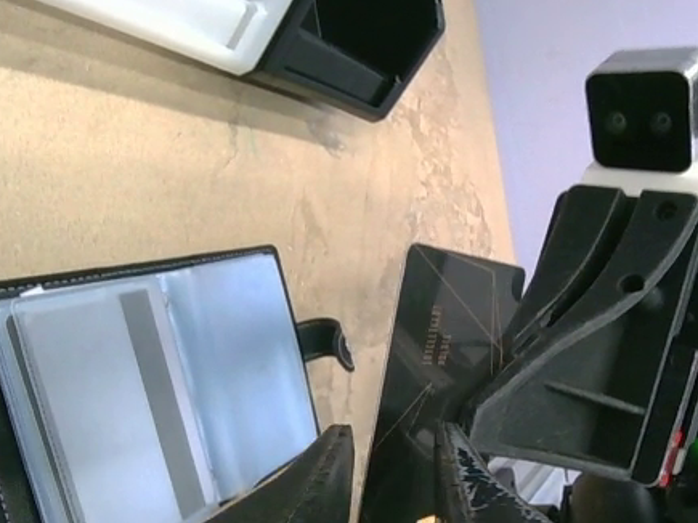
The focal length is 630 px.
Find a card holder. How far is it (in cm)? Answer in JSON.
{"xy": [202, 318], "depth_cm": 25.1}
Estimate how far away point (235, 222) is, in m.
0.289
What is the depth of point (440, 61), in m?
0.561
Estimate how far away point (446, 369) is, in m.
0.163
